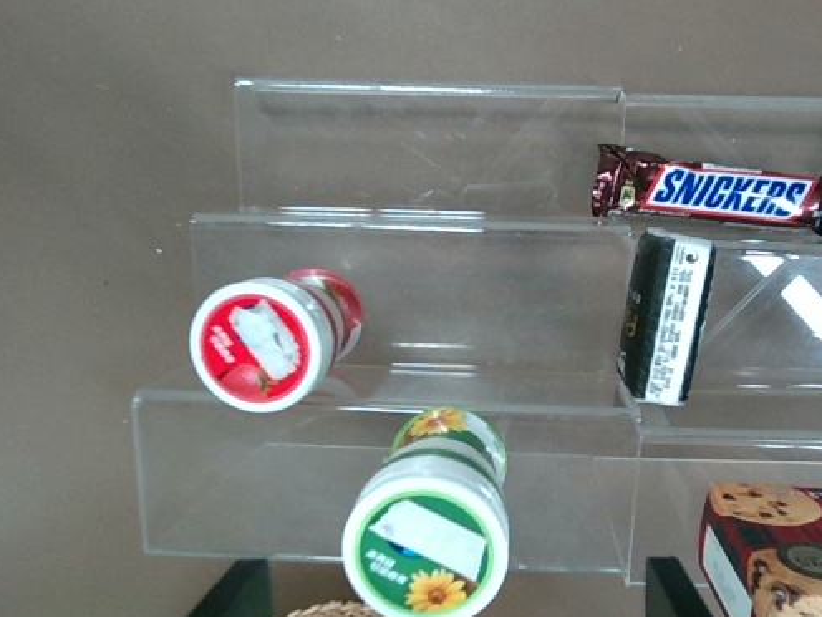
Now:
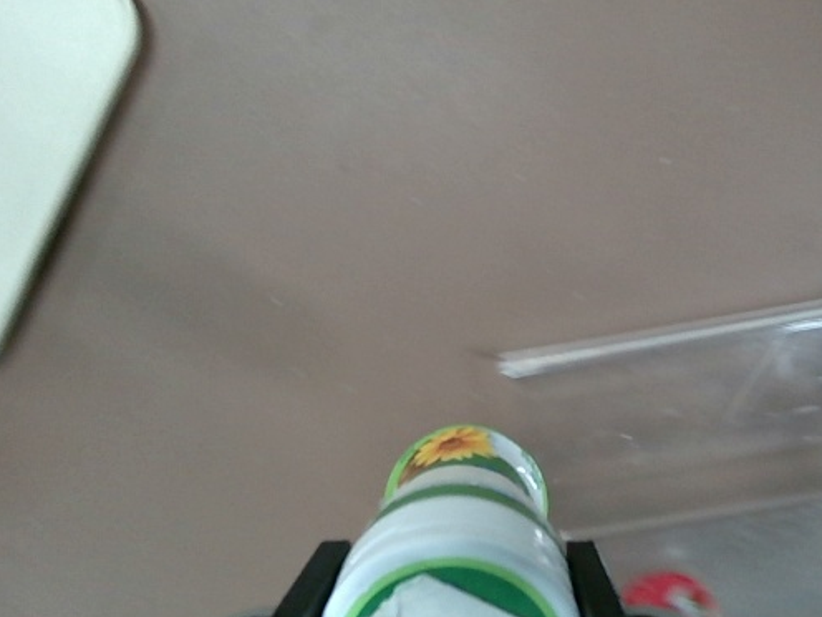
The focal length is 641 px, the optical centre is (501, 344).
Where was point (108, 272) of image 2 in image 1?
out of view
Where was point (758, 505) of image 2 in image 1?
[481, 287]
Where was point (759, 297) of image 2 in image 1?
[513, 74]
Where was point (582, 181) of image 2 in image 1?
out of view
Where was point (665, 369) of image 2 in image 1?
[411, 127]
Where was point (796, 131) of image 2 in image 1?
out of view
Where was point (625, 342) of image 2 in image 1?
[377, 92]
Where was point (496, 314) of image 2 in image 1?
[257, 36]
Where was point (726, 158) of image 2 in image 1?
out of view
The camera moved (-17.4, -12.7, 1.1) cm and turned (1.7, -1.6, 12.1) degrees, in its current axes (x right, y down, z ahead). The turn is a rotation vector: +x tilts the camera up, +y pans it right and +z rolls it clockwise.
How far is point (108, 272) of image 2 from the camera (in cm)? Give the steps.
Same point in image 1: out of view, so can't triangulate
Depth by eye ≈ 39.4 cm
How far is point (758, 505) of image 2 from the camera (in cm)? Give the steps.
Same point in image 1: (481, 287)
Lens distortion: small
Without the rotation = (481, 287) rotated by (-1.7, 1.6, -12.1) degrees = (489, 310)
Shift in x = 489 - 758 = -269 px
Pixels from centre = 489 - 501 = -12 px
Depth = (focal length · move right - pixels from centre · move ahead) / shift = (641 · (-17.4) - (-12) · 1.1) / (-269) = (-11153.4 - (-13.2)) / (-269) = -11140.2 / (-269) = 41.4 cm
